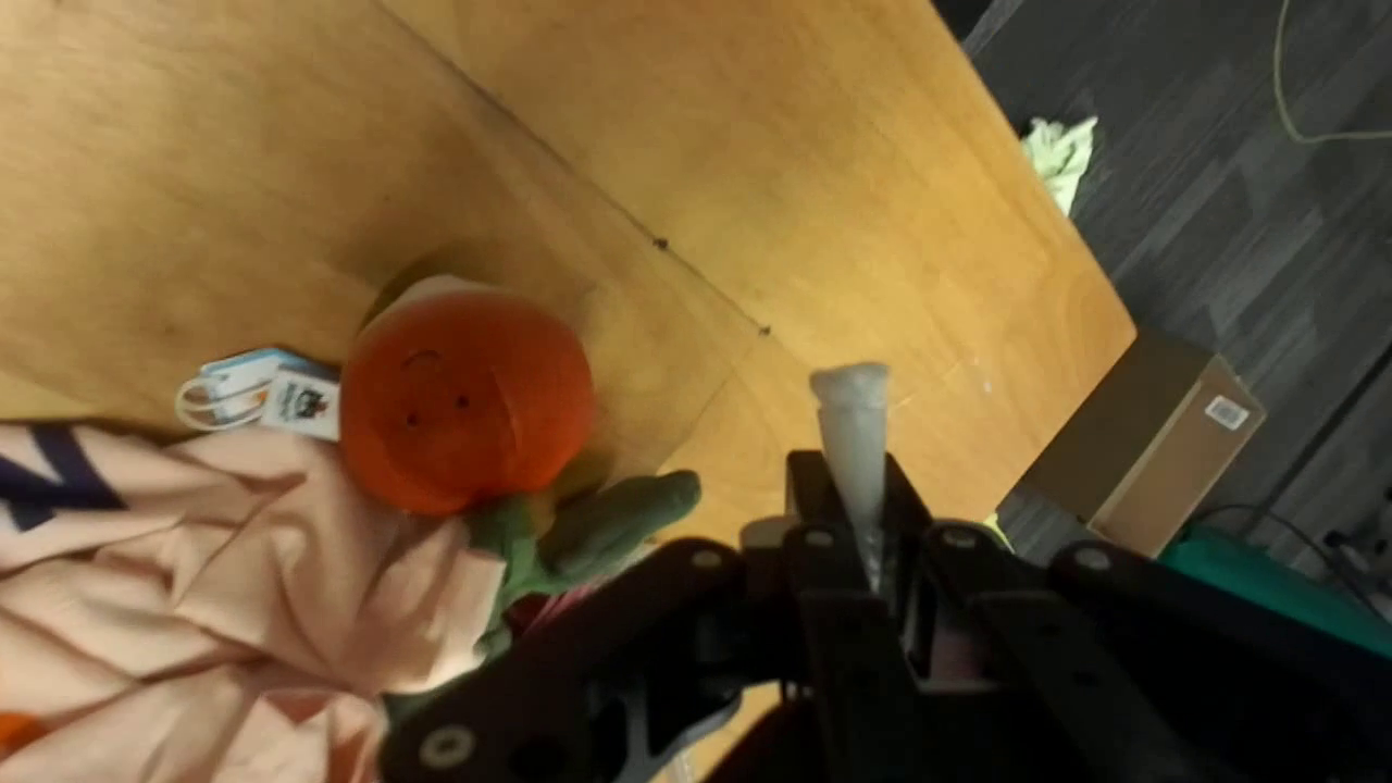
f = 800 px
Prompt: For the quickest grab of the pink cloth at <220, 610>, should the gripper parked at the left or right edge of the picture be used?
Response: left

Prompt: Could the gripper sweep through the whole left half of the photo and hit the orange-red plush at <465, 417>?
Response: yes

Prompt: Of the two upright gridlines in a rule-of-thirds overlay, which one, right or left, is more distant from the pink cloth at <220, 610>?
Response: right

